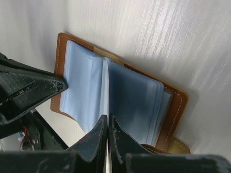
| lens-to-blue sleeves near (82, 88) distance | 0.191 m. |
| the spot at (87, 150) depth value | 0.075 m. |
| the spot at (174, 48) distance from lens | 0.120 m. |
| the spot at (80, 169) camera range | 0.033 m. |
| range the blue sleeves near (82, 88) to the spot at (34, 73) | 0.060 m. |
